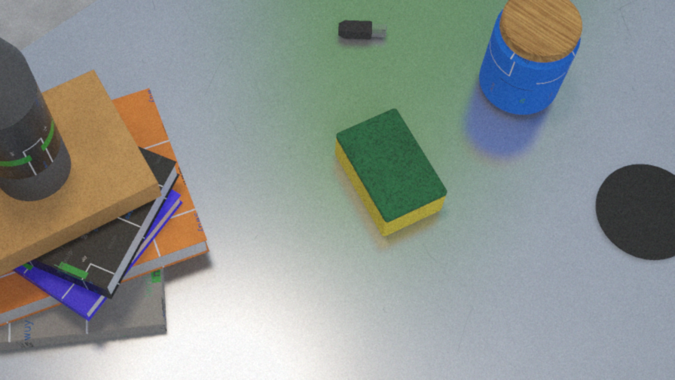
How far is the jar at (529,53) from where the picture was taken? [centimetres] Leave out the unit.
85.5

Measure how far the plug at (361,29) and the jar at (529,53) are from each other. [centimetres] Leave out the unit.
18.9

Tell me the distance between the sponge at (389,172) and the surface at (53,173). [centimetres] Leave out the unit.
29.6

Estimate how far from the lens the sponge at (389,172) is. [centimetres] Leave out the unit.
87.2

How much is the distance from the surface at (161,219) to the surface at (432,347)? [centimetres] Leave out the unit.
26.0

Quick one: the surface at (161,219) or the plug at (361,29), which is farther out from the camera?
plug at (361,29)

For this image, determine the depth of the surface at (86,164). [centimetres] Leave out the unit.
77.7

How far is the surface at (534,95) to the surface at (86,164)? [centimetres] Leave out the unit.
41.6

